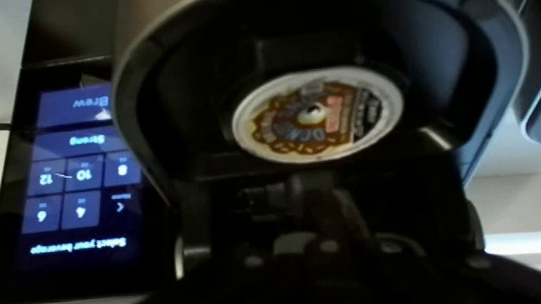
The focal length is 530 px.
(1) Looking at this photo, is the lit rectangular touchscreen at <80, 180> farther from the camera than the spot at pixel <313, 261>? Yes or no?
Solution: yes
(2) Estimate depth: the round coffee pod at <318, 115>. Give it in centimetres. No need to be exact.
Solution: The round coffee pod at <318, 115> sits about 17 centimetres away.
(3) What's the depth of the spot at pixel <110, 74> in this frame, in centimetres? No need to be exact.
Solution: Roughly 26 centimetres.
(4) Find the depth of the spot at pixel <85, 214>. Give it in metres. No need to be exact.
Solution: I'd estimate 0.22 metres.
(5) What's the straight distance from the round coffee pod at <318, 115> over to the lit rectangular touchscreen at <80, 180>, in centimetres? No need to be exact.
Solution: Approximately 12 centimetres.
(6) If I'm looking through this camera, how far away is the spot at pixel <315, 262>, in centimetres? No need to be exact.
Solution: Roughly 12 centimetres from the viewpoint.
